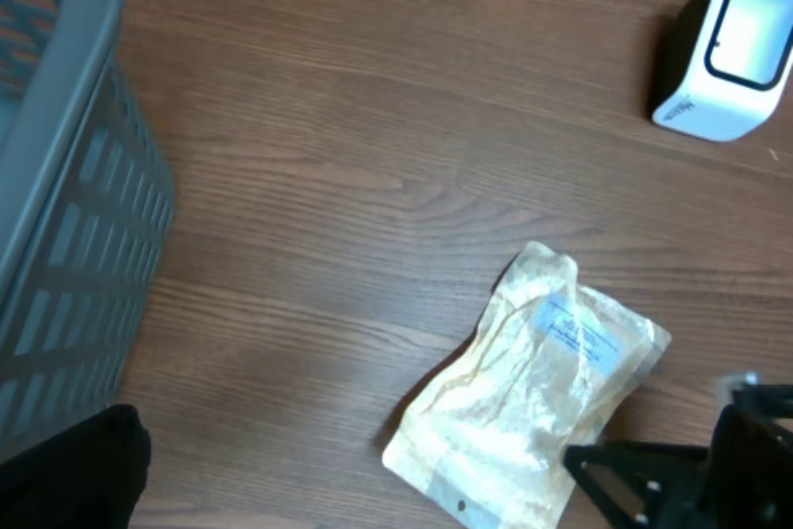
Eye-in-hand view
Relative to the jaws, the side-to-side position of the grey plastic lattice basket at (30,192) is one hundred fourteen millimetres to the left.
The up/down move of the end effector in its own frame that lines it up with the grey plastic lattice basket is eighteen millimetres up.
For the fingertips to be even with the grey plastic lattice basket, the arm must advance eighty millimetres.
